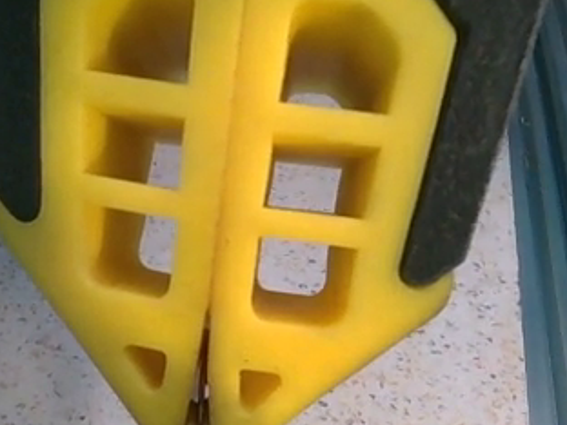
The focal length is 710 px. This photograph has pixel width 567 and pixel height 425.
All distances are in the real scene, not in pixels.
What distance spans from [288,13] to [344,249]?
2.5cm

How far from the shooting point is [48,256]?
0.08 m

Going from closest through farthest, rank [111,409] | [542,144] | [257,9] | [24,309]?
[257,9] → [111,409] → [24,309] → [542,144]

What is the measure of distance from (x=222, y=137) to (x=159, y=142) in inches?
0.54

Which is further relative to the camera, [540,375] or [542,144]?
[542,144]

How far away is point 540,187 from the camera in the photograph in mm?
414

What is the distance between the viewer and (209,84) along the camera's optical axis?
2.69 inches

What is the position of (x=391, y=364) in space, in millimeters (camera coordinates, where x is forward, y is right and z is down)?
(302, 44, 63)

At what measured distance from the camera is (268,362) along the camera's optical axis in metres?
0.08

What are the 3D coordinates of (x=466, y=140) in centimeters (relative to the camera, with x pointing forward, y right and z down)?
(7.0, 1.7, -0.7)

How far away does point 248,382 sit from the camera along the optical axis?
84 mm

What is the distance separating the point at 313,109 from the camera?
7.0 centimetres

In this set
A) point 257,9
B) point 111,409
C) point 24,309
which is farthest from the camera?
point 24,309

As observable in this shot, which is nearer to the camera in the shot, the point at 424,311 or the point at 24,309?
the point at 424,311

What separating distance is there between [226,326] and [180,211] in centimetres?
1.4

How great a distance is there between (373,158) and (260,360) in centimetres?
2.6

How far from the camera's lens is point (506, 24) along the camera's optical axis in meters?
0.07

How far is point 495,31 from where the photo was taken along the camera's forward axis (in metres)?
0.07

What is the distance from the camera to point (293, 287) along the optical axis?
330mm

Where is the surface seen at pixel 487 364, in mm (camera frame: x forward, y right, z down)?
(308, 84, 64)

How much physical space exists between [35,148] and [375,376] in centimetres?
24.4
